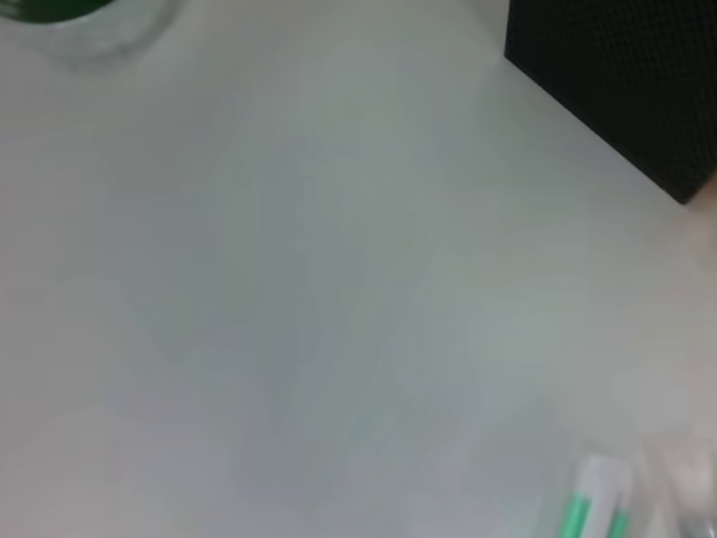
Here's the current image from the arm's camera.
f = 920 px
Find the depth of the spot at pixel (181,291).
It's about 27.1 cm away.
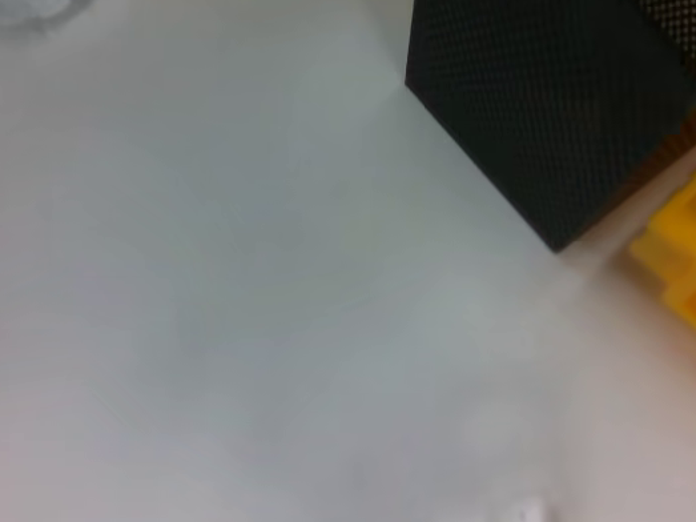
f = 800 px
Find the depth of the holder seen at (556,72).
It's about 17.3 cm away.
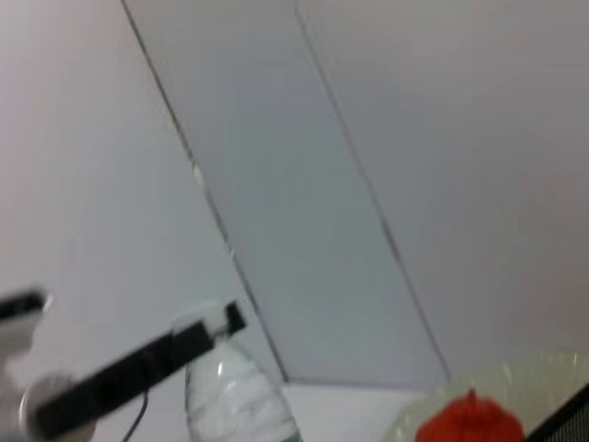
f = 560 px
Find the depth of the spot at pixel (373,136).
It's about 61.6 cm away.
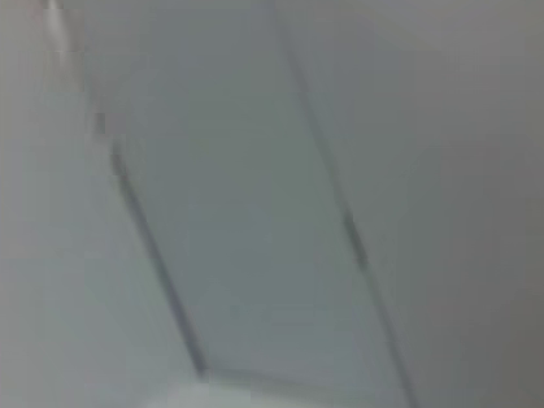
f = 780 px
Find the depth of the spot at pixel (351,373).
It's about 73.6 cm away.
